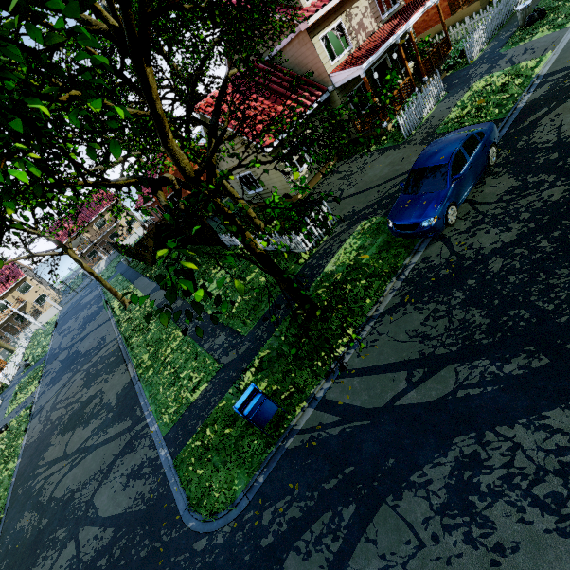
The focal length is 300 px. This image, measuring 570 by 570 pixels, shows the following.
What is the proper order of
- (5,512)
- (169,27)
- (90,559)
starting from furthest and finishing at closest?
(5,512), (169,27), (90,559)

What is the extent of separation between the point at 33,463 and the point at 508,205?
20.9m

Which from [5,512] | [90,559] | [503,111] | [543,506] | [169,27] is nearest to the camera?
[543,506]

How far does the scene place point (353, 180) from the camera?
1447 centimetres

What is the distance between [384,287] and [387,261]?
3.12 feet

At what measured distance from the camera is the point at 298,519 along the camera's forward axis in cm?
554

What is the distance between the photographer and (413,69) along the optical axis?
1779cm

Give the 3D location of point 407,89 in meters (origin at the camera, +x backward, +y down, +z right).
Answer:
(-16.57, -10.66, 6.70)

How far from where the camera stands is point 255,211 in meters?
20.2

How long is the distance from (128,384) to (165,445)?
18.9 ft

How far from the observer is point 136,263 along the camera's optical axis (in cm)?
3380

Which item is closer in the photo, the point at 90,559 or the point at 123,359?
the point at 90,559

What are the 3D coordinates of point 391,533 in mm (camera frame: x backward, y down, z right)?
(-4623, 3805, 1632)

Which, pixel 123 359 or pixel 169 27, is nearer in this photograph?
pixel 169 27

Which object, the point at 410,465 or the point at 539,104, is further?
the point at 539,104

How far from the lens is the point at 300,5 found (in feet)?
47.2

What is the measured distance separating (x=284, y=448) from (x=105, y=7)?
17209 millimetres

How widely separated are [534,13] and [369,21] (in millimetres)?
7892

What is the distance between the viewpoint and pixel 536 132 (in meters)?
9.33

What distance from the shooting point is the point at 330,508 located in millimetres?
5350

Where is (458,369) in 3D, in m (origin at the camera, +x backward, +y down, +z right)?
(-5.74, 1.61, 3.29)

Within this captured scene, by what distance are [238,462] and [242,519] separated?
118 centimetres

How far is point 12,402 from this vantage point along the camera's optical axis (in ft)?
76.2
